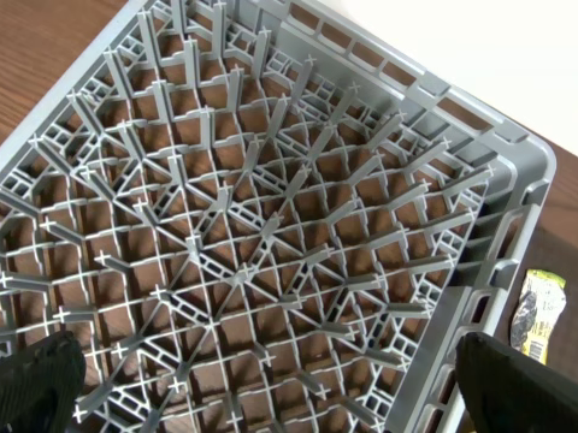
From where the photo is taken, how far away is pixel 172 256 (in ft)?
1.334

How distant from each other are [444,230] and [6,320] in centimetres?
47.8

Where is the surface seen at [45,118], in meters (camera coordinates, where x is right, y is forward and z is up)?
(-0.259, 0.399, 0.104)

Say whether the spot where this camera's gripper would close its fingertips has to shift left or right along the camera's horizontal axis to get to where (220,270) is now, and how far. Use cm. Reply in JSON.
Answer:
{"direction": "left", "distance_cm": 6.6}

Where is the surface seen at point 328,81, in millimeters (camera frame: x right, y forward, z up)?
(47, 482, 166)

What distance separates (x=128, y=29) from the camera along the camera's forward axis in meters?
0.443

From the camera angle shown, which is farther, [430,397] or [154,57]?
[154,57]

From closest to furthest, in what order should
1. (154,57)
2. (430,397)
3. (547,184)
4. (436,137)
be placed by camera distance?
(430,397)
(547,184)
(154,57)
(436,137)

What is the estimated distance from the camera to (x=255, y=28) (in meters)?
0.465

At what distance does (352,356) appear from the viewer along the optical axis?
41.6cm

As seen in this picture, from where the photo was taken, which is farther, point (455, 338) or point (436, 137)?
point (436, 137)

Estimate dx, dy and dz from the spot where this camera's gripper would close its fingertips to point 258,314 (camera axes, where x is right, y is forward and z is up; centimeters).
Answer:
(-2.6, 31.5, -6.9)

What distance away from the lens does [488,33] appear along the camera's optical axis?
45.6 cm

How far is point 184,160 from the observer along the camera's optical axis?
43.6 centimetres

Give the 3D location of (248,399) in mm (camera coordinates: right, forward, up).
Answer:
(-41, 391, -185)

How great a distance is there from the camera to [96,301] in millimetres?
388

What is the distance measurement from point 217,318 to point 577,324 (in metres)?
0.429

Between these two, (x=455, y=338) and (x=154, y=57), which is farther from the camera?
(x=154, y=57)

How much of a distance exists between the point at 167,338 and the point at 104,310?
0.070m

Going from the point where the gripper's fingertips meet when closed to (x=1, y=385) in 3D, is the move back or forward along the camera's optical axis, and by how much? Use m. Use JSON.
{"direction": "back", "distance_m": 0.028}

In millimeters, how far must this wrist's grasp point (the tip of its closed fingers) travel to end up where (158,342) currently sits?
332

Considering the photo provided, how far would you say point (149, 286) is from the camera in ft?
1.313

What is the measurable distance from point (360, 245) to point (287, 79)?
21.8 cm

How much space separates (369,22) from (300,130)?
0.185 m

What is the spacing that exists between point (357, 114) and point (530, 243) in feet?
0.881

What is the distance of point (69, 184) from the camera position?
15.81 inches

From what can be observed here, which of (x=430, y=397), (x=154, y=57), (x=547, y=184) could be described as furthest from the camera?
(x=154, y=57)
